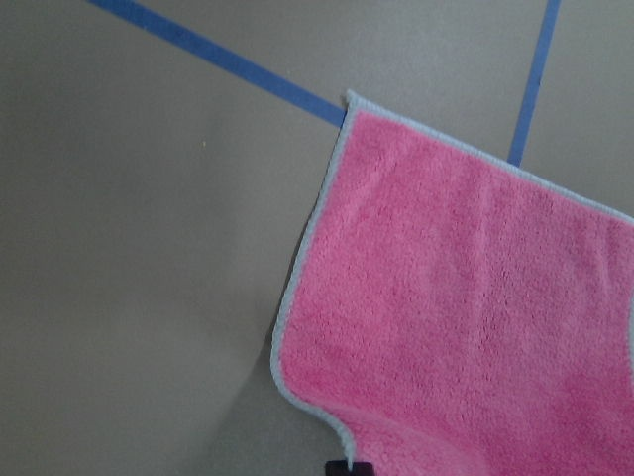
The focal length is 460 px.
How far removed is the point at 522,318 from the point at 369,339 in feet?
0.34

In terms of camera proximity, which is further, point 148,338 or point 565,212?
point 565,212

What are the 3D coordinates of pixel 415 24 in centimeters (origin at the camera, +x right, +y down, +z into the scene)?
(5.7, -12.5, 26.7)

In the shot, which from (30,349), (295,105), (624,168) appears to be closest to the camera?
(30,349)

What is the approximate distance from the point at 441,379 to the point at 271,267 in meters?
0.12

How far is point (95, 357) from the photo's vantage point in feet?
0.67

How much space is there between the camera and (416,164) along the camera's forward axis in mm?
259

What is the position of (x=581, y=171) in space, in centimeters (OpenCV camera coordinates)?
(17.6, -4.6, 30.6)

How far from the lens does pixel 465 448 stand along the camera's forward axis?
0.862 feet

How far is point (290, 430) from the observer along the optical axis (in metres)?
0.23

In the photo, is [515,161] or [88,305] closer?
[88,305]

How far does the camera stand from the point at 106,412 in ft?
0.67

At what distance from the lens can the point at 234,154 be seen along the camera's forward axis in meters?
0.23

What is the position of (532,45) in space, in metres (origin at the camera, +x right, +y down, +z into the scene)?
(0.139, -0.126, 0.297)

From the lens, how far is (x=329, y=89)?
24.6 centimetres

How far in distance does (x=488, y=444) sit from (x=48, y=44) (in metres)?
0.31

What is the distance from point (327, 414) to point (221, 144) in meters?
0.14

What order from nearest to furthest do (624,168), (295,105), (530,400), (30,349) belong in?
(30,349)
(295,105)
(530,400)
(624,168)

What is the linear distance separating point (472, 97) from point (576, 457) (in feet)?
0.78

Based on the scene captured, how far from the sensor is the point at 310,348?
0.24 m

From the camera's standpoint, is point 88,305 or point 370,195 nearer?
point 88,305

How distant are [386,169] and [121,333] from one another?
157mm

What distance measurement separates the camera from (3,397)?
192mm
